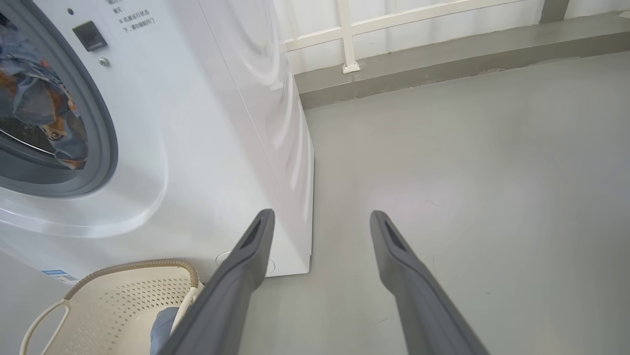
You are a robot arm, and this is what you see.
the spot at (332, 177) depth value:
682 millimetres.
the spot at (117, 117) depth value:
263 millimetres.
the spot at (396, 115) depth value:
841 millimetres.
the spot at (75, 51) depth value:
215 millimetres.
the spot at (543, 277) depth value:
377 millimetres.
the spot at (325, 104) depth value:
1023 millimetres.
